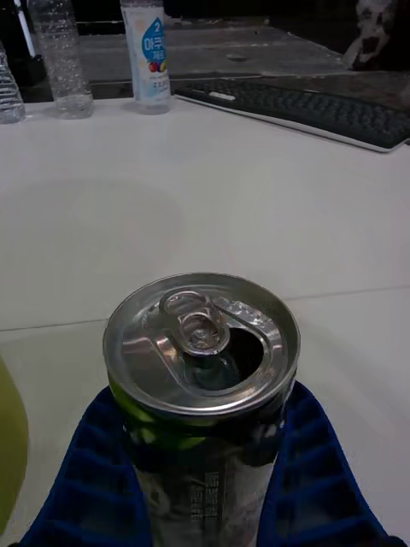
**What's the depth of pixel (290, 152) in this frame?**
Seen from the camera, pixel (290, 152) lies at a depth of 45.1 centimeters.

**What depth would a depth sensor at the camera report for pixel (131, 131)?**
The distance from the camera to pixel (131, 131) comes out to 52.3 centimeters.

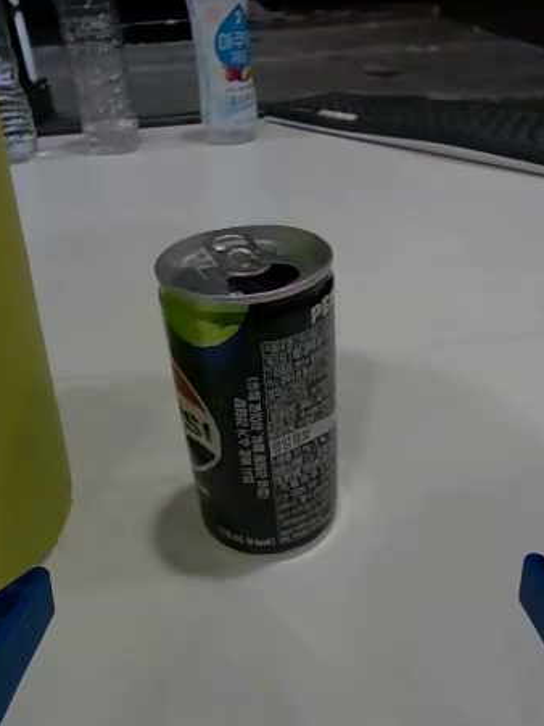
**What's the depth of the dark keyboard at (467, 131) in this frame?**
Seen from the camera, the dark keyboard at (467, 131) lies at a depth of 63.6 centimeters.

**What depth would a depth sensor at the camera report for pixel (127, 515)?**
The distance from the camera to pixel (127, 515) comes out to 24.7 centimeters.

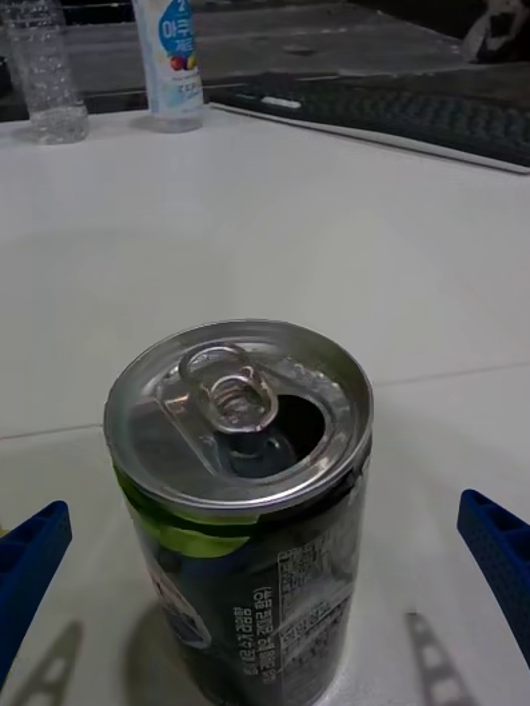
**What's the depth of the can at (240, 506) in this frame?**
Seen from the camera, the can at (240, 506) lies at a depth of 8.5 centimeters.

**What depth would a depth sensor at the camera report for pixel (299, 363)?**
The distance from the camera to pixel (299, 363) comes out to 11.4 centimeters.

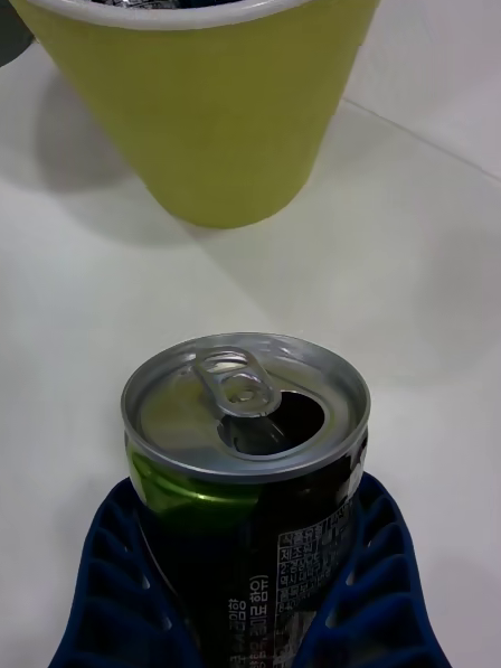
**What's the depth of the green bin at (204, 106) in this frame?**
Seen from the camera, the green bin at (204, 106) lies at a depth of 20.1 centimeters.

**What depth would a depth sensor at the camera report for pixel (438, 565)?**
The distance from the camera to pixel (438, 565) comes out to 32.0 centimeters.

